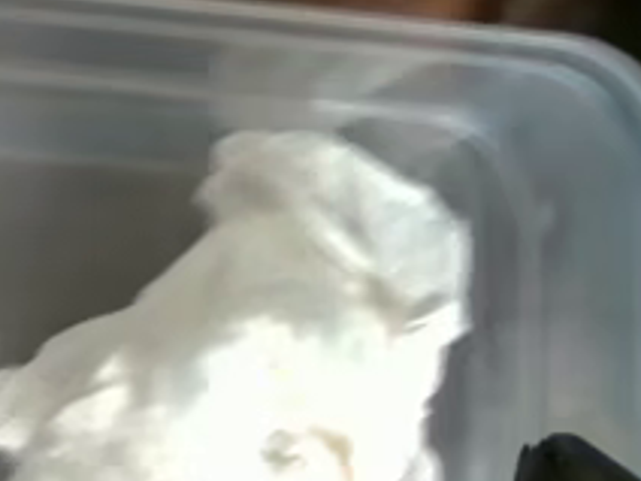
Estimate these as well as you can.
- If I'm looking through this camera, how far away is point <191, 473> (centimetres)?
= 17
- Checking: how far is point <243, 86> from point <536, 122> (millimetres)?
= 48
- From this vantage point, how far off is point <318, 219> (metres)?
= 0.18
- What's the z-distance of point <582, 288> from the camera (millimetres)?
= 157
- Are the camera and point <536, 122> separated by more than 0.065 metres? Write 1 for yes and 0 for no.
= 1
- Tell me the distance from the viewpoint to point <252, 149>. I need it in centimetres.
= 18
